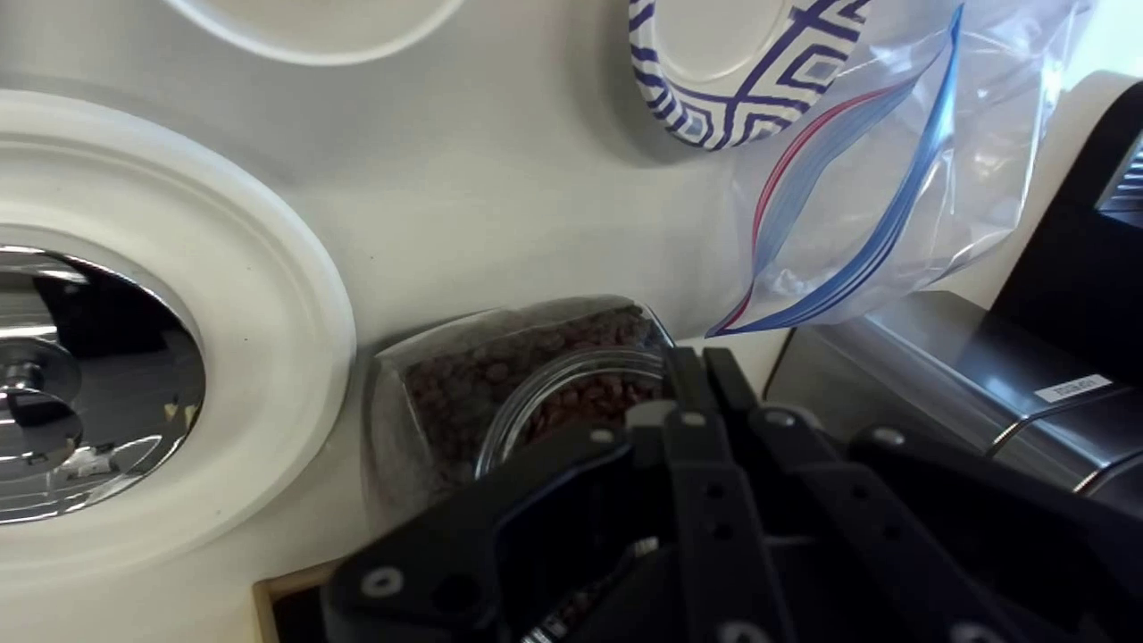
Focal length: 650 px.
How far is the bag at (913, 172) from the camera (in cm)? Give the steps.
Physical size ≈ 14.9 cm
Endpoints: (787, 129), (1022, 209)
Apparent size = √((1022 - 787)² + (209 - 129)²) = 248 px
Depth = focal length × physical size / apparent size = 650 × 14.9 / 248 = 39.1 cm
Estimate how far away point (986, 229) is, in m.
0.38
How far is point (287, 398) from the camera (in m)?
0.32
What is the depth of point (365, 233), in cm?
30.7
